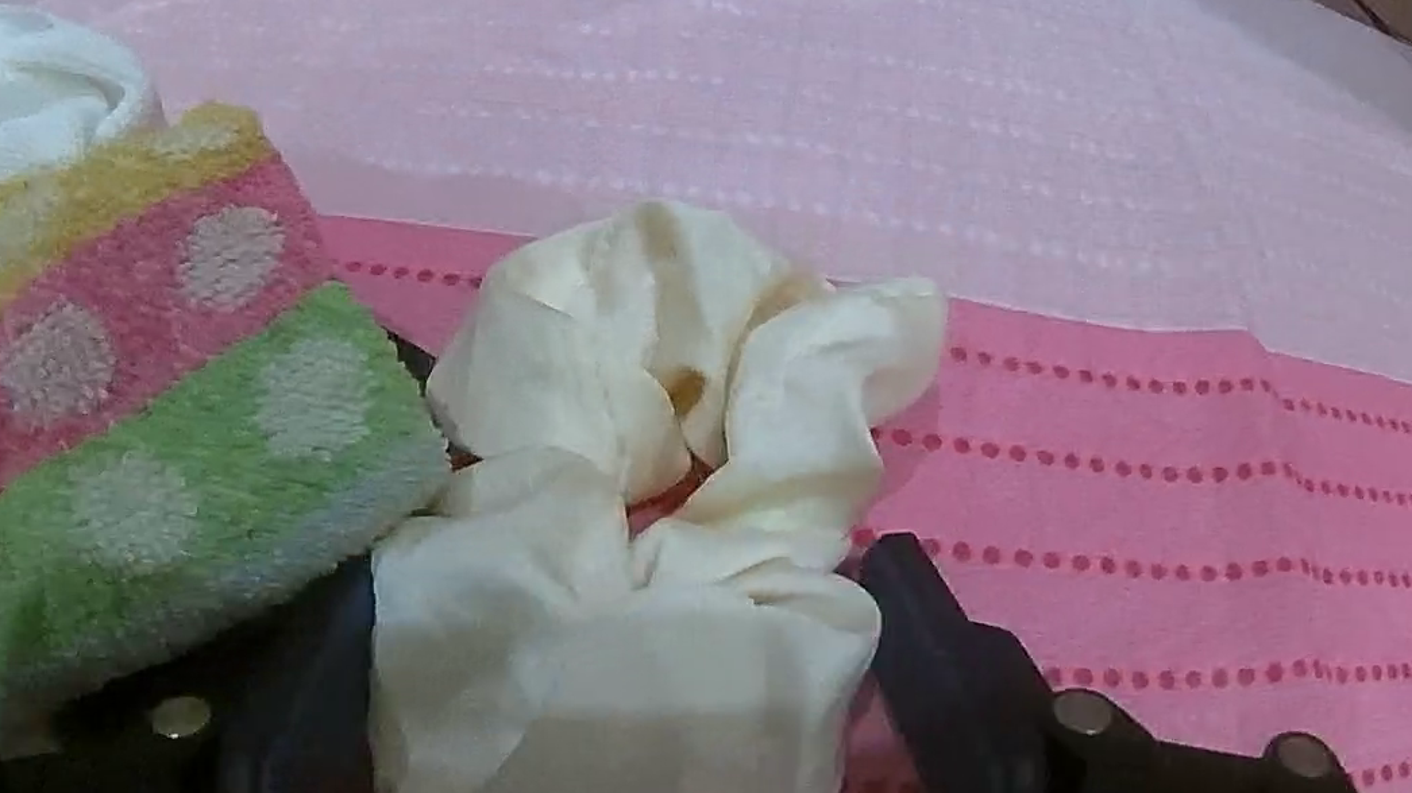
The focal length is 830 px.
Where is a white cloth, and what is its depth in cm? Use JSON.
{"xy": [577, 687], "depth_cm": 8.4}
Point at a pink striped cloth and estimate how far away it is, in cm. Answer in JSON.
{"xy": [1243, 540], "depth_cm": 11.7}
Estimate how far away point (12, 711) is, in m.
0.070
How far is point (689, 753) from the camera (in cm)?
8.3
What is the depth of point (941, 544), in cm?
12.3
